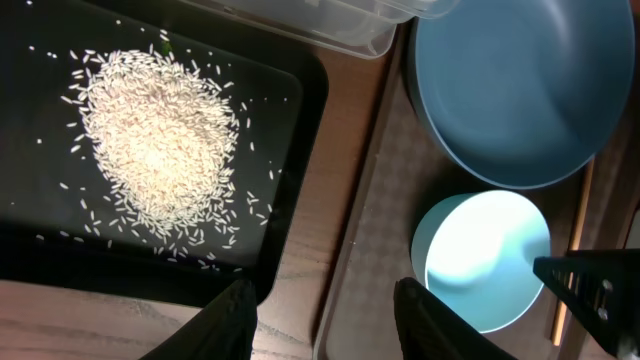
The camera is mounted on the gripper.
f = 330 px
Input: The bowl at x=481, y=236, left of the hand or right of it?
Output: right
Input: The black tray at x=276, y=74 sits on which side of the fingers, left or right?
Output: left
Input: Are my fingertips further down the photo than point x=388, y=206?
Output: yes
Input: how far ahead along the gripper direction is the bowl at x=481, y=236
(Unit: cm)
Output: 18
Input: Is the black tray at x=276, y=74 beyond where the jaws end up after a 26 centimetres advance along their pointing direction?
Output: no
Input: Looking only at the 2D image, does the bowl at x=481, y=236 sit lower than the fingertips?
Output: no
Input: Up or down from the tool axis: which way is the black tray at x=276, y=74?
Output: up
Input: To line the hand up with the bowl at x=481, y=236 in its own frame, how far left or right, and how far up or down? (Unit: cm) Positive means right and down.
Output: 15, 11
